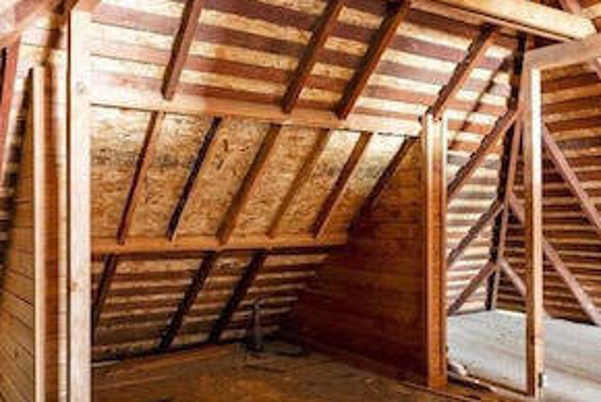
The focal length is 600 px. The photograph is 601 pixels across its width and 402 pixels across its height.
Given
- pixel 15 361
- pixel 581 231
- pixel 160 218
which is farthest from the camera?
pixel 581 231

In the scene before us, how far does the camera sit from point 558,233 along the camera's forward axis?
6.22 meters

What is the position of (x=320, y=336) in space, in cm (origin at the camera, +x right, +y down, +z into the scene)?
(22, 140, 616)

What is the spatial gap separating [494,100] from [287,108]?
1961mm

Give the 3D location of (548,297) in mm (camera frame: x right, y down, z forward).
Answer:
(3104, 1206, 7259)

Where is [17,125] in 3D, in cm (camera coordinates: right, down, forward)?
(-160, -43, 362)

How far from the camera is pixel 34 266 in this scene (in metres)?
3.28

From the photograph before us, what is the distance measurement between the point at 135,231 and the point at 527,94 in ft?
10.3

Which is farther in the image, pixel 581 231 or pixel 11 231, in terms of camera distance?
pixel 581 231

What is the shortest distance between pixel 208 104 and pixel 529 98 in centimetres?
238

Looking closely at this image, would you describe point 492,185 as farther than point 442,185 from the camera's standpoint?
Yes

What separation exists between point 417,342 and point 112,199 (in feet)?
8.78

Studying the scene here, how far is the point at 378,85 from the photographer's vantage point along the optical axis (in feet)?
14.1

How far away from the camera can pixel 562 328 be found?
7.05 meters

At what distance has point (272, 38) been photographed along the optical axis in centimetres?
372

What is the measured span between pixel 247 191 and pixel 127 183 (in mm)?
880

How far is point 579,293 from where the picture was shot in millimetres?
6847

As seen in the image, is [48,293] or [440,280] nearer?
[48,293]

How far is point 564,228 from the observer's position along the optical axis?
611cm

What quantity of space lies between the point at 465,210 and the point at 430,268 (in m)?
1.64

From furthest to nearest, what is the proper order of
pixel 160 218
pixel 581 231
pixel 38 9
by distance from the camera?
pixel 581 231, pixel 160 218, pixel 38 9

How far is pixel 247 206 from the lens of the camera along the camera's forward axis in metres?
4.86

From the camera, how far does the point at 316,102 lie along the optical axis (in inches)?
166
